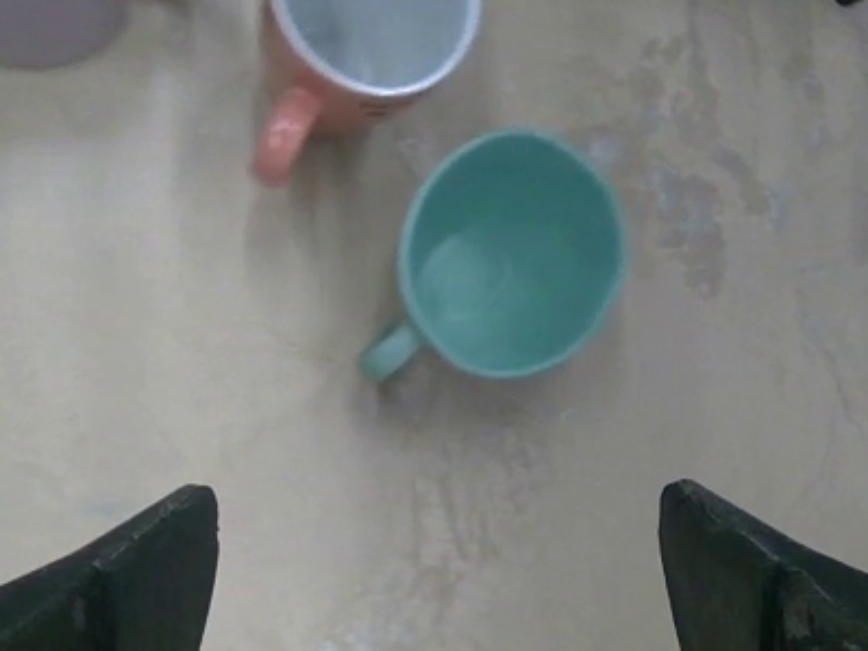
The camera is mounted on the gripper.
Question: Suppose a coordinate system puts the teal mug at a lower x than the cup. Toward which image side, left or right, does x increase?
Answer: left

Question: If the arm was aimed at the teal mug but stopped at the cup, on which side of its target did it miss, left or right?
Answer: left

